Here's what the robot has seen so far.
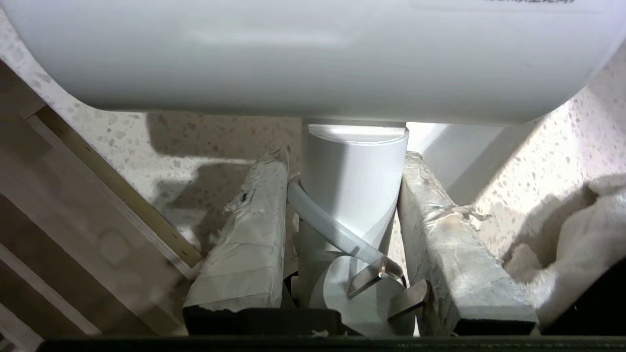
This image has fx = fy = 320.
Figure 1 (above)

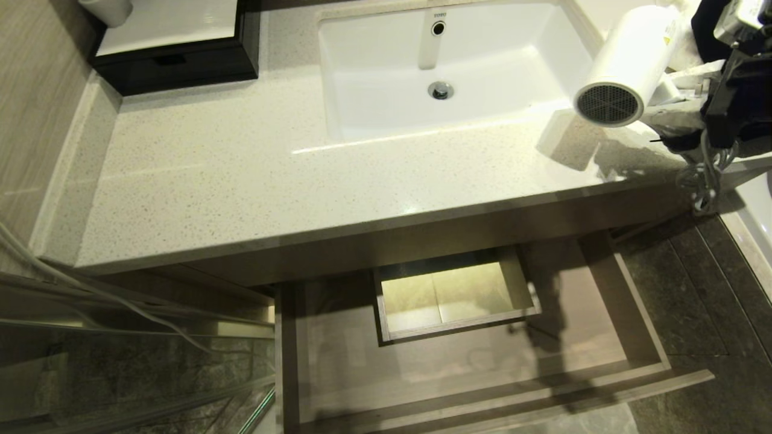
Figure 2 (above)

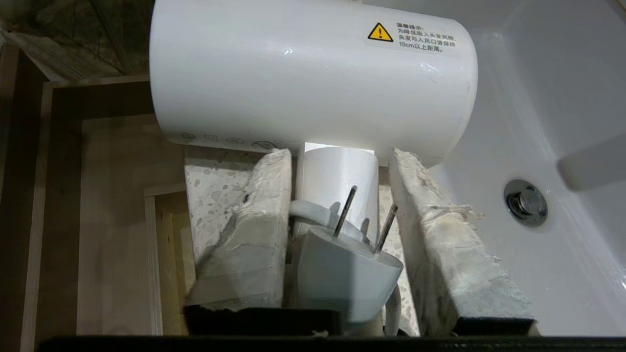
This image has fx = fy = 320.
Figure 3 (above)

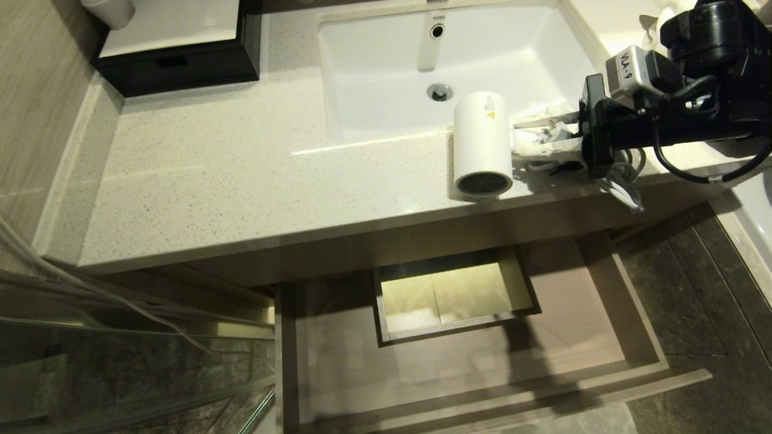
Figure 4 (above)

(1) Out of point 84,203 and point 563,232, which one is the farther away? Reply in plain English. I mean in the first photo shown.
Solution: Point 84,203 sits farther back.
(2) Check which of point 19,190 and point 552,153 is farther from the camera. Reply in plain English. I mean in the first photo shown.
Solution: Point 19,190, I'd say.
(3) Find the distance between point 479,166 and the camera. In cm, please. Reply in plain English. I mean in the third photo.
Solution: Roughly 35.6cm from the viewpoint.
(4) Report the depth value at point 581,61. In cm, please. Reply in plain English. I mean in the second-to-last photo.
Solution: 34.3cm, roughly.
